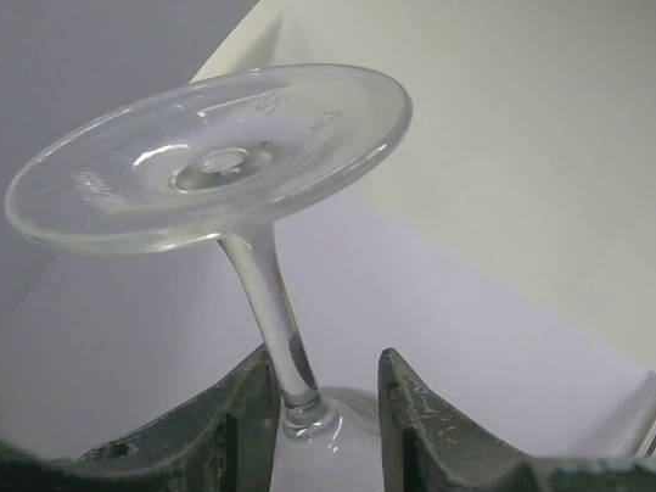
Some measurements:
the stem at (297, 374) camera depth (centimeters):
12.9
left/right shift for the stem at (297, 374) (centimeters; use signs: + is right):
-0.7
